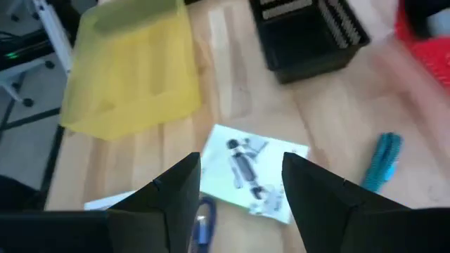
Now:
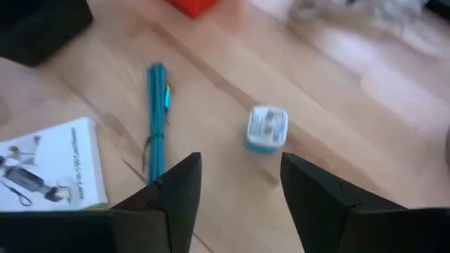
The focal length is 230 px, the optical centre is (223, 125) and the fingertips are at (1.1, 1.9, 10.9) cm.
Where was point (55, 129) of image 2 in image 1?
[280, 143]
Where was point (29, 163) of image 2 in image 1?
[251, 157]
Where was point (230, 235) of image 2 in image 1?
out of view
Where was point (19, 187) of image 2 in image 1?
[239, 170]
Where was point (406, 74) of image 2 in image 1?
out of view
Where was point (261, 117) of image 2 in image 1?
out of view
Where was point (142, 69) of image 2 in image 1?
[372, 128]
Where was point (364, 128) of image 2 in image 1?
out of view
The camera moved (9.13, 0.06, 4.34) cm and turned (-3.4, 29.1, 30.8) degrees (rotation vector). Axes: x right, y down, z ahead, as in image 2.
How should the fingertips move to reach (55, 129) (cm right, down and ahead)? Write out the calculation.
Same point in image 1: (280, 143)
Lens distortion: small
Corrected for the turn = (280, 143) rotated by (3.4, -29.1, -30.8) degrees = (164, 129)
Shift in x = 164 - 55 = 109 px
Pixels from centre = 164 - 223 = -59 px
Depth = (focal length * move right - pixels from centre * move ahead) / shift = (230 * 9.13 - (-59) * 4.34) / 109 = (2099.9 - (-256.06)) / 109 = 2355.96 / 109 = 21.6 cm
Right of the camera ~ -15.9 cm
Down from the camera ~ 0.4 cm
Offset = (right, down, depth) - fingertips = (-15.9, 0.4, 21.6) - (1.1, 1.9, 10.9) = (-17.0, -1.5, 10.7) cm
Between the fingers? no
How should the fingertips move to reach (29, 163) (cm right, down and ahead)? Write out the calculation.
Same point in image 1: (251, 157)
Lens distortion: small
Corrected for the turn = (251, 157) rotated by (3.4, -29.1, -30.8) degrees = (146, 157)
Shift in x = 146 - 29 = 117 px
Pixels from centre = 146 - 223 = -77 px
Depth = (focal length * move right - pixels from centre * move ahead) / shift = (230 * 9.13 - (-77) * 4.34) / 117 = (2099.9 - (-334.18)) / 117 = 2434.08 / 117 = 20.8 cm
Right of the camera ~ -17.9 cm
Down from the camera ~ 3.5 cm
Offset = (right, down, depth) - fingertips = (-17.9, 3.5, 20.8) - (1.1, 1.9, 10.9) = (-19.0, 1.6, 9.9) cm
Between the fingers? no
